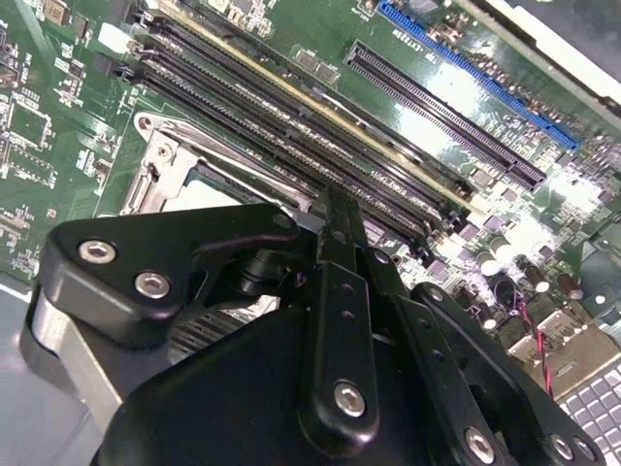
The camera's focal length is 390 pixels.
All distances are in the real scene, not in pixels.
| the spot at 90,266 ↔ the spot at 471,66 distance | 13.1 centimetres |
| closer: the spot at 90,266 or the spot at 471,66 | The spot at 90,266 |
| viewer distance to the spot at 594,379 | 15.8 centimetres |
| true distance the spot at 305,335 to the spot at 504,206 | 12.6 centimetres |
